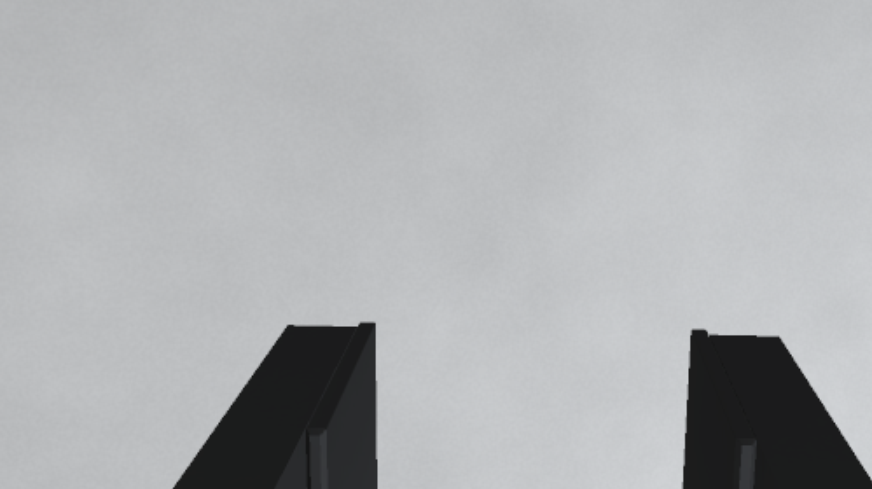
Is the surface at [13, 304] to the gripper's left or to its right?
Hmm, left.
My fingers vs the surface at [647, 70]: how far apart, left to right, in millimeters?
My estimate is 24mm to the right.
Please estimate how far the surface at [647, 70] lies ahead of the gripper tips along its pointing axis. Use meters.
About 0.090m.
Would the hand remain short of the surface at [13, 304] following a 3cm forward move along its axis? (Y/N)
Y
